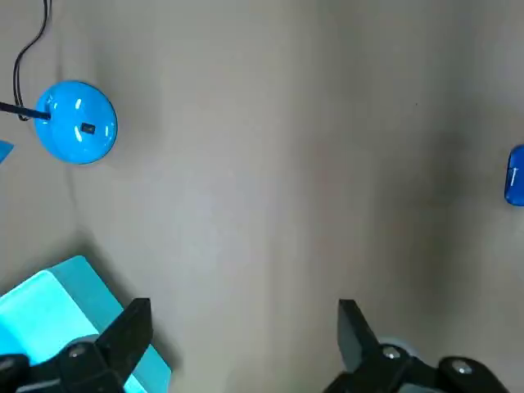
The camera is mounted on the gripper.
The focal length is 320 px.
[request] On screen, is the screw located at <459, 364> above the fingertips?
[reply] no
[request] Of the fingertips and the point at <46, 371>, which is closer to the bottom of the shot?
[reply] the point at <46, 371>
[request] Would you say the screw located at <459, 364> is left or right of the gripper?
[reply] right
